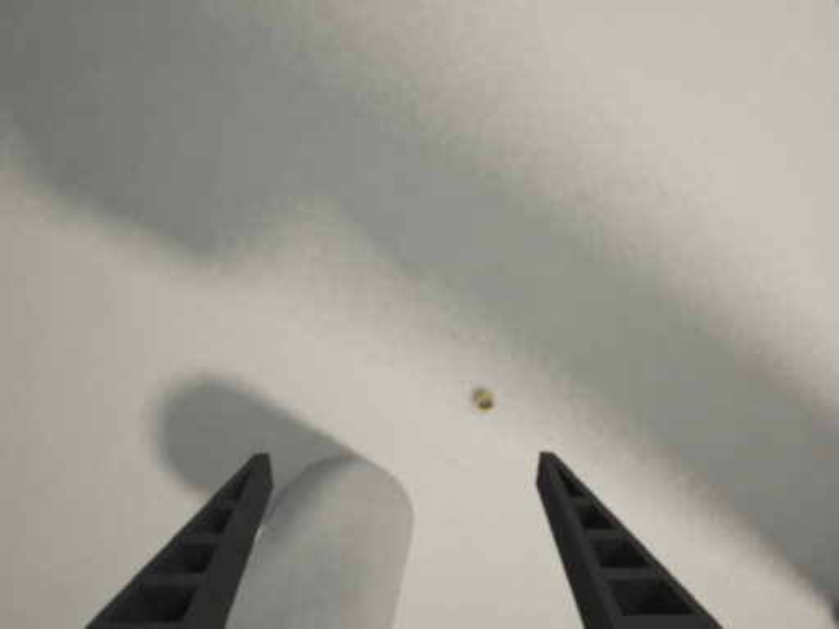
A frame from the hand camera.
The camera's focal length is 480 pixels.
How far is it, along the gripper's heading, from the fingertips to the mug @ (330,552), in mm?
Still 29 millimeters.
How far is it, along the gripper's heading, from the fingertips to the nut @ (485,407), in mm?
Still 91 millimeters.
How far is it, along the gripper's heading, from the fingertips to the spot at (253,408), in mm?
Still 113 millimeters.
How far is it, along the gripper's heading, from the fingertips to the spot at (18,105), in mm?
Still 151 millimeters.
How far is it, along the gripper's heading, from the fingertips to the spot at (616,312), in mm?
Still 91 millimeters.
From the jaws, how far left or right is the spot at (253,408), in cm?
My estimate is 8.8 centimeters left.
